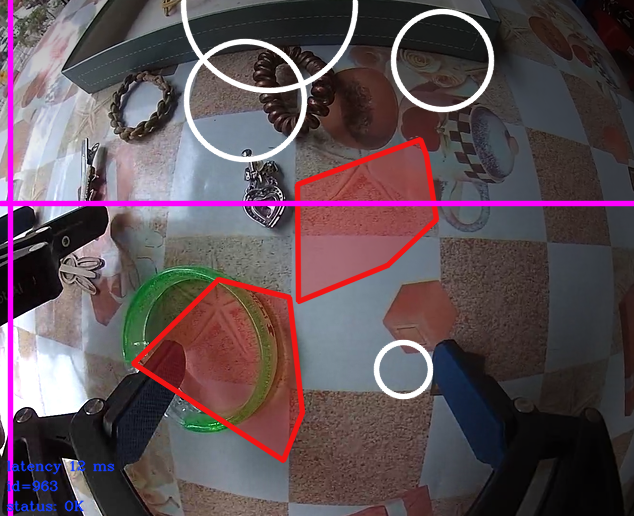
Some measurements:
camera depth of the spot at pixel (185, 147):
13.7cm
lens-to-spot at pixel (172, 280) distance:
12.1cm
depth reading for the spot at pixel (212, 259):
12.8cm
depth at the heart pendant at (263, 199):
12.5cm
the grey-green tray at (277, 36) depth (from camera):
13.1cm
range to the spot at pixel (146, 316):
12.5cm
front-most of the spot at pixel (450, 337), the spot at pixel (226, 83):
the spot at pixel (450, 337)
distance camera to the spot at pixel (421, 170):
12.5cm
